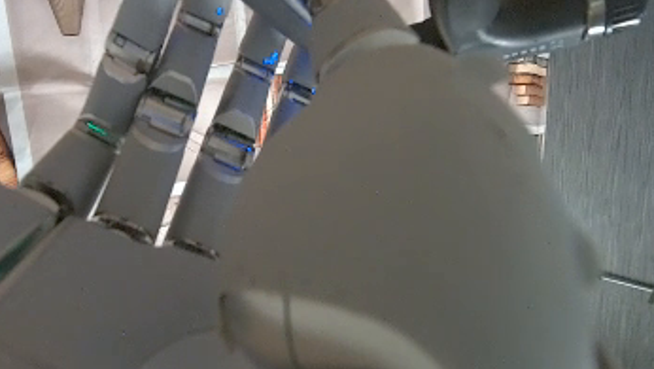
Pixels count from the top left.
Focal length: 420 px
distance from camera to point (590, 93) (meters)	1.84
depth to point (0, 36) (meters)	0.40
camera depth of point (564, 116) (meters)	1.90
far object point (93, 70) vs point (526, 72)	point (526, 72)
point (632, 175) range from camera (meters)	1.82
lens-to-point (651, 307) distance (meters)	1.85
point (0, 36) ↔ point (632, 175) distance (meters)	2.01
